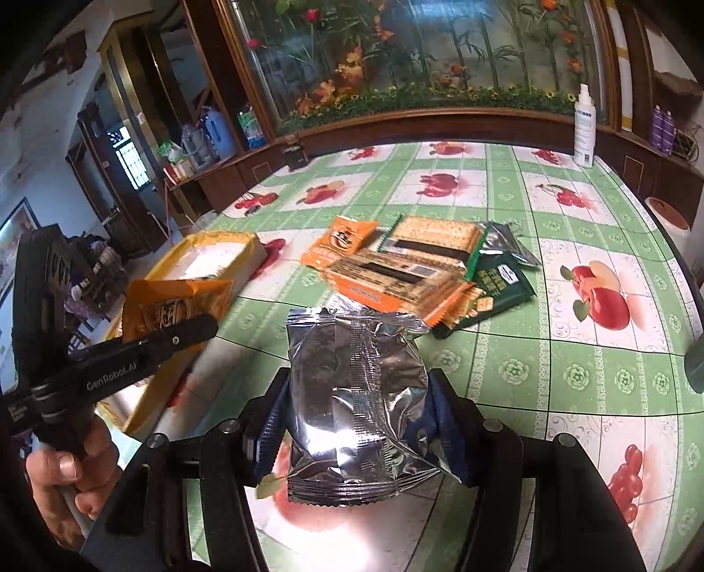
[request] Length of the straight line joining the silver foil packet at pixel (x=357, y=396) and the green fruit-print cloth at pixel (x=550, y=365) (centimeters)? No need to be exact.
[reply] 15 cm or so.
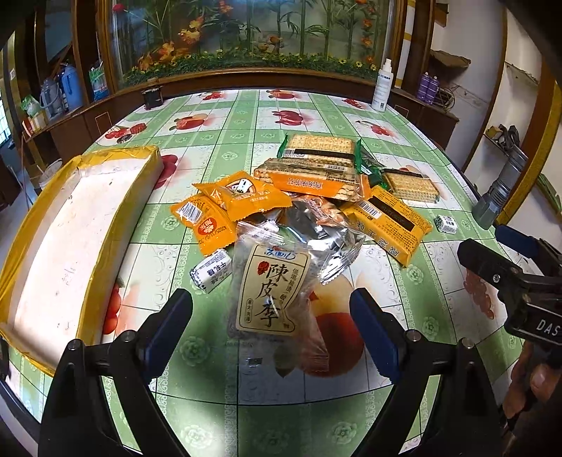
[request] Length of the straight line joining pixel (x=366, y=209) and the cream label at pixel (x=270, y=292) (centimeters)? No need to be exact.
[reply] 14 cm or so.
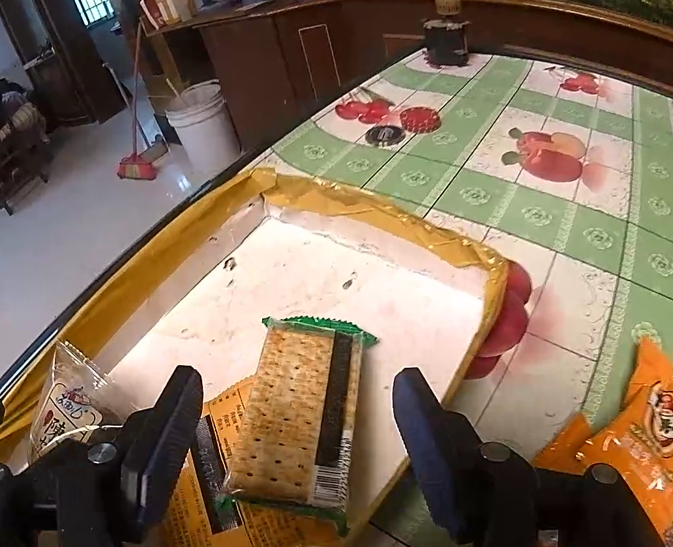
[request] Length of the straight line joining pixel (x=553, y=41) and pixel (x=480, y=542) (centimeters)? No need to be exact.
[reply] 122 cm or so.
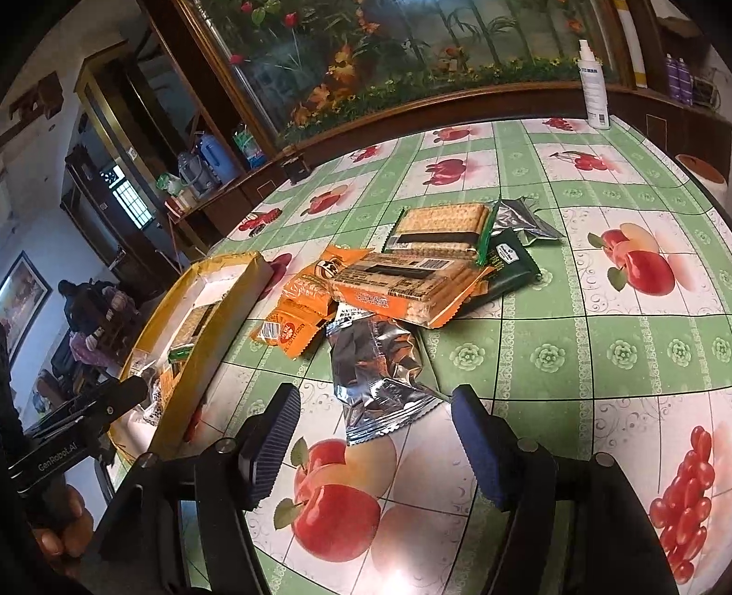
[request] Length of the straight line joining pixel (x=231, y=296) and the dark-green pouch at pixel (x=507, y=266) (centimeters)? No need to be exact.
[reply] 27 cm or so.
